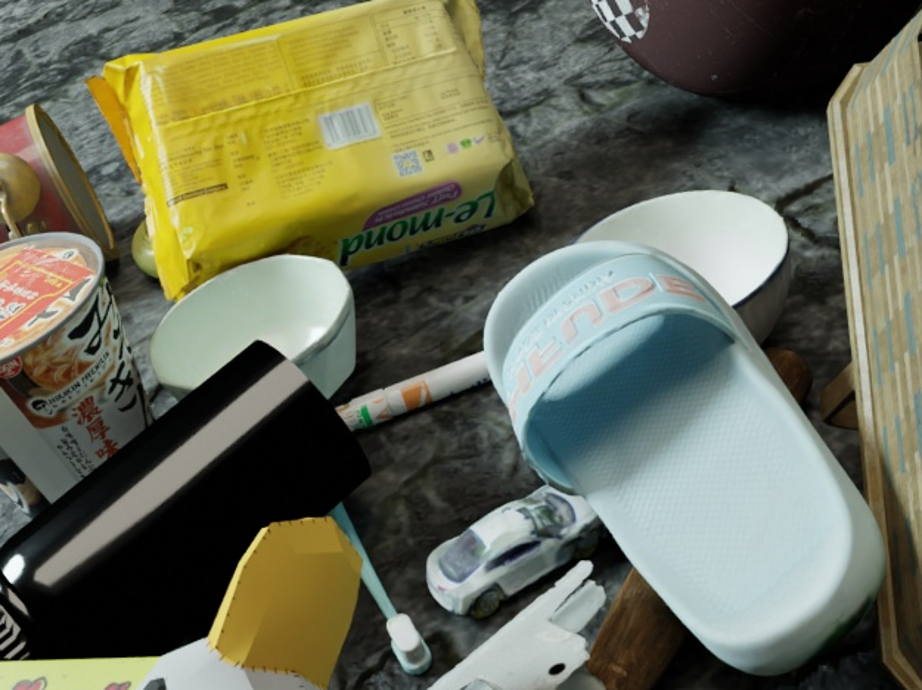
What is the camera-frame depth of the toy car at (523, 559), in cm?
60.6
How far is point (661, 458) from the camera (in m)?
0.499
